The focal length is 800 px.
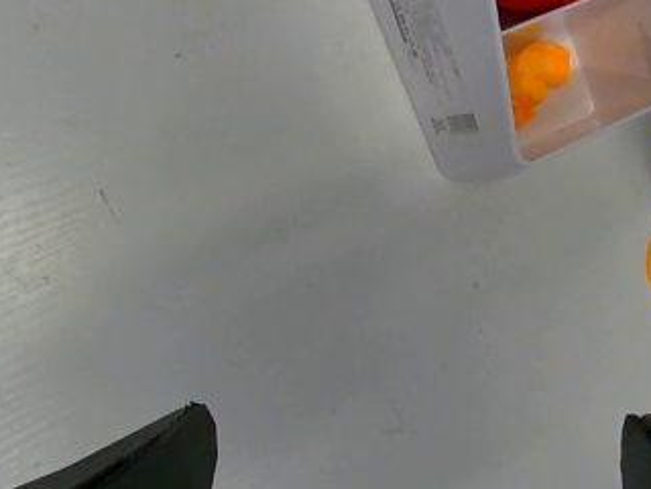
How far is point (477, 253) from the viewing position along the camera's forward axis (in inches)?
14.59

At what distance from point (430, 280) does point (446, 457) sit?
0.084 m

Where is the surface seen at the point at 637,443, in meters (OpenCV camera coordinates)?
(0.055, 0.035, 0.132)

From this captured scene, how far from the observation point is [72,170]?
32.7 centimetres

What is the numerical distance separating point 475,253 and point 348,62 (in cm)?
10.2

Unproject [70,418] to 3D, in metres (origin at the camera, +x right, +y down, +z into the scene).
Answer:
(-0.099, 0.069, 0.323)

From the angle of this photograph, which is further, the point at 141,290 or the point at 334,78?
the point at 334,78

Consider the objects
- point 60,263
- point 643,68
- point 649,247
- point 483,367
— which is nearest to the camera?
point 60,263

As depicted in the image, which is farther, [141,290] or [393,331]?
[393,331]

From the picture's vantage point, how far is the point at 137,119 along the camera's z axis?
0.334 meters

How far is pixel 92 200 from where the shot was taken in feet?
1.078

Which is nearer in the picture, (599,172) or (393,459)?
(393,459)

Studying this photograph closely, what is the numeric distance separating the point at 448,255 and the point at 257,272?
0.289 ft

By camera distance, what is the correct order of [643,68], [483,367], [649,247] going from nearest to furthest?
[643,68] < [483,367] < [649,247]

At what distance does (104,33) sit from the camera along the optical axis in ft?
1.090

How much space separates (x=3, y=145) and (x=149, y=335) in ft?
0.288

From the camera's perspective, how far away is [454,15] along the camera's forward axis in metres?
0.297

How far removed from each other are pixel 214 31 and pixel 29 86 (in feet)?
0.241

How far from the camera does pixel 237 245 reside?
0.342m

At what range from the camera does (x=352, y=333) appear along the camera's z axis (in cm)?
35.4

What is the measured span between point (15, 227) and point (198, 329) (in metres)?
0.077

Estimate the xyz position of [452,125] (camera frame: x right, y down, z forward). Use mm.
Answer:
(54, -49, 335)

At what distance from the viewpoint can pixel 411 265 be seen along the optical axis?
0.362 m
